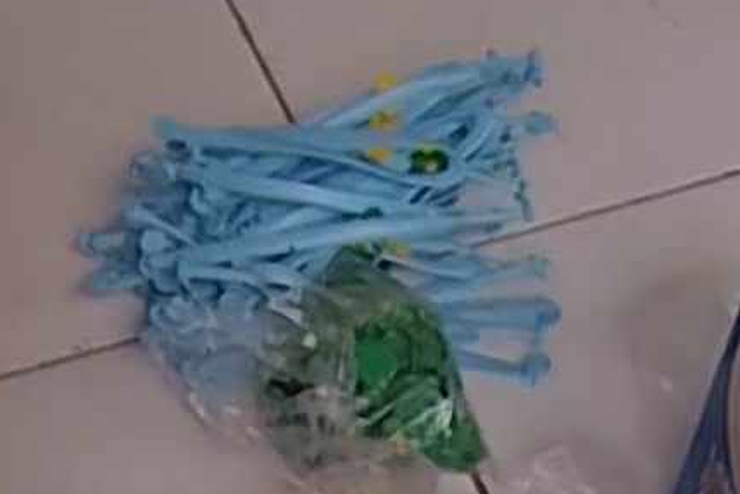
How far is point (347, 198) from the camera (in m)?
0.666
